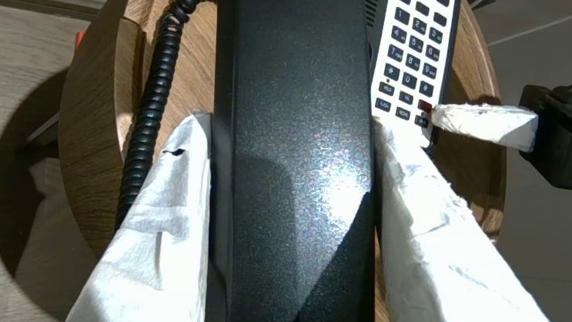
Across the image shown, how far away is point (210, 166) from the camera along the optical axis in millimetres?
102

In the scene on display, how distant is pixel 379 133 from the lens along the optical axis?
0.349ft

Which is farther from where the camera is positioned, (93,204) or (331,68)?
(93,204)

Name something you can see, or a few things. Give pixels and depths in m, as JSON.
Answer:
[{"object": "phone handset", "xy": [288, 127], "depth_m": 0.101}]

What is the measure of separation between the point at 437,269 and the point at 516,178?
3.648 feet

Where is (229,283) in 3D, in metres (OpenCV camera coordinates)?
(-0.010, 0.022, 0.090)

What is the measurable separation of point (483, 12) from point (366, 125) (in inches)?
38.85

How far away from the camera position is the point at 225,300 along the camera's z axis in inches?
3.51

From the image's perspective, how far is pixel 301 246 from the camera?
0.095 m

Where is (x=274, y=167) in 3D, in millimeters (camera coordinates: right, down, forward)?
(-3, 1, 98)

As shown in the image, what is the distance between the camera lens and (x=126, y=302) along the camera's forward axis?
0.064m

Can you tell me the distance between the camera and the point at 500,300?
7.0 cm

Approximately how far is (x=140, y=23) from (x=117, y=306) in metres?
0.270

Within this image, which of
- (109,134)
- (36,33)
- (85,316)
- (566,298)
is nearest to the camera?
(85,316)

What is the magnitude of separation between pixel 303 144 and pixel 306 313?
0.107 ft

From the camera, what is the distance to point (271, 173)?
98 mm

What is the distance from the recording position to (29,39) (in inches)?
30.35

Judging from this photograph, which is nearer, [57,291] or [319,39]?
[319,39]
